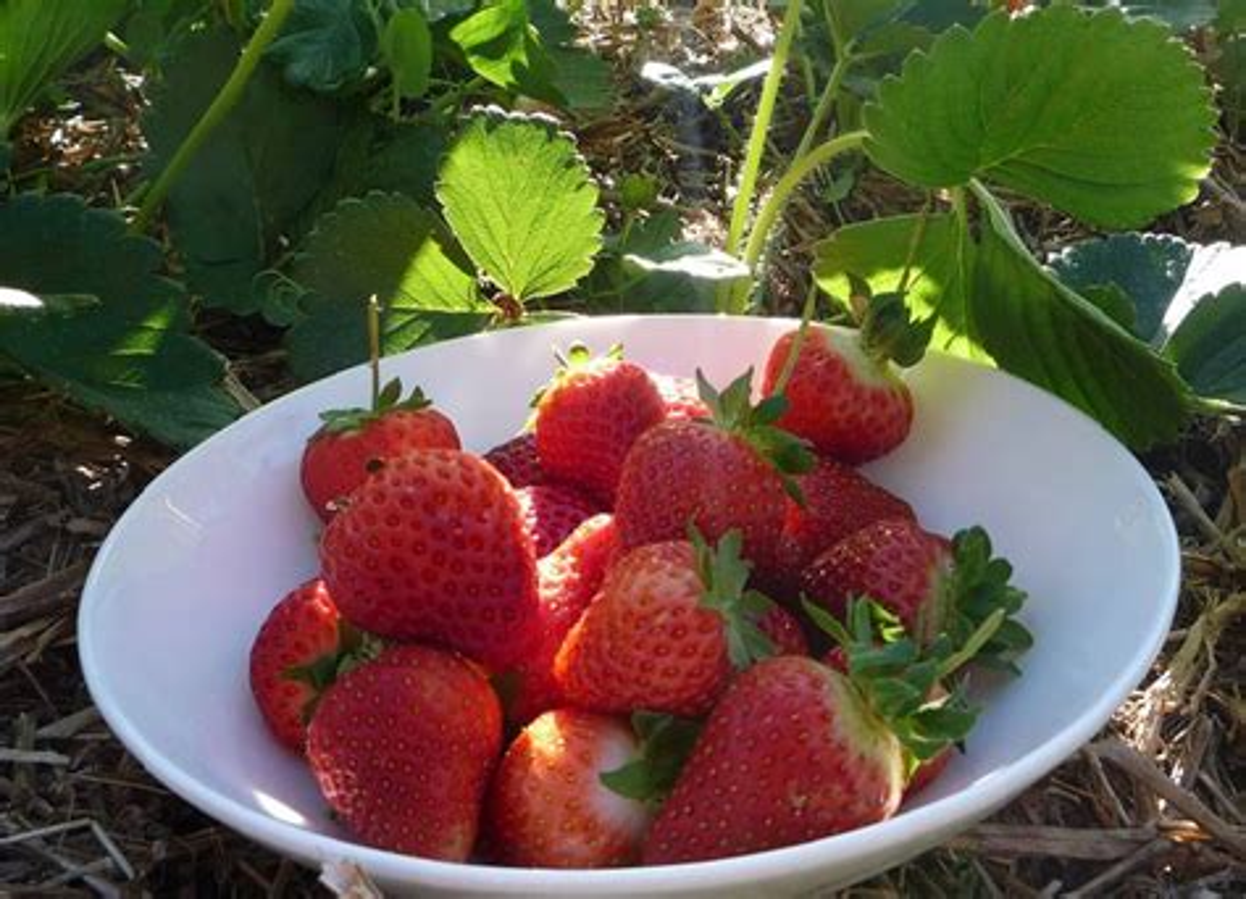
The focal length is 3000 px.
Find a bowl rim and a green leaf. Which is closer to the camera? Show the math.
Bowl rim: at (613, 876), depth: about 47.6 cm
Green leaf: at (1052, 114), depth: about 61.8 cm
Compare the depths: 47.6 < 61.8
Closer to the camera: bowl rim
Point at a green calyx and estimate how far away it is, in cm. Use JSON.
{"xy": [902, 676], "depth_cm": 50.2}
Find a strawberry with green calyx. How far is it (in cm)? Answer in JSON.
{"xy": [805, 750], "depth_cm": 49.8}
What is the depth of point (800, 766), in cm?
49.8
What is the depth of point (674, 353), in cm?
66.2
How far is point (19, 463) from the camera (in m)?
0.714
